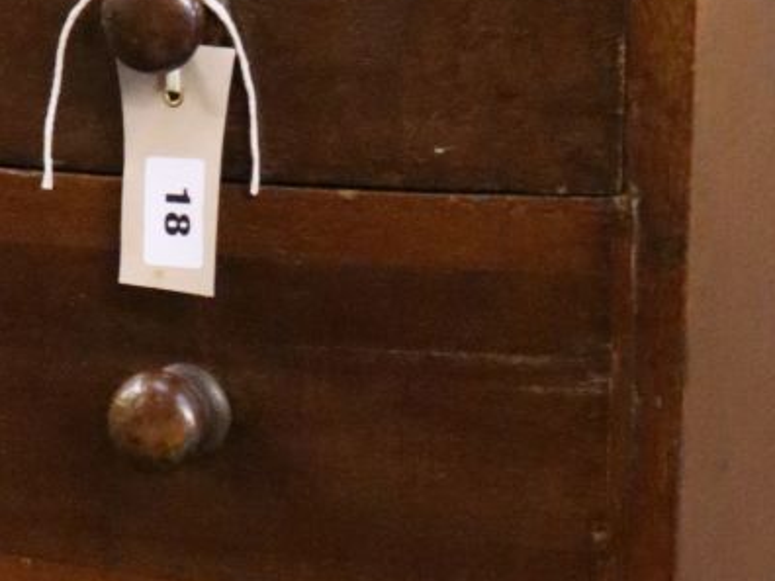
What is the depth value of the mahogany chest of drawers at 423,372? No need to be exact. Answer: 1.2 m
